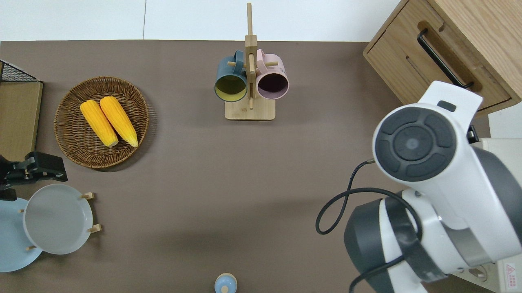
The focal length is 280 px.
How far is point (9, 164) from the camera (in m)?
0.41
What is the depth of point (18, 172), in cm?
42.6
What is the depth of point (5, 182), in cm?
42.6
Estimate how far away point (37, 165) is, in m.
0.43
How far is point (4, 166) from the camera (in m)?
0.41
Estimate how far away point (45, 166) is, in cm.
44.1
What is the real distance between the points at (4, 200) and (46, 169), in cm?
12.7
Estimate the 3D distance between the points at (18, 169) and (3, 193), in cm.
10.9
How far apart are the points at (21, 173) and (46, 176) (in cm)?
4.0
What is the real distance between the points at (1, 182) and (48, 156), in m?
0.07
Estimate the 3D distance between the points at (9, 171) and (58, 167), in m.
0.07
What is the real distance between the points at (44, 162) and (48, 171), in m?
0.02
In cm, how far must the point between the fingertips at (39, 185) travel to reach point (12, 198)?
4.4
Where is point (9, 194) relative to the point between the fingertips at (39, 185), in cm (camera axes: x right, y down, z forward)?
-3.9, 1.4, -1.6
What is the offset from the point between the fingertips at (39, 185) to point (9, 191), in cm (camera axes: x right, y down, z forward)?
-4.1, 0.7, -1.6
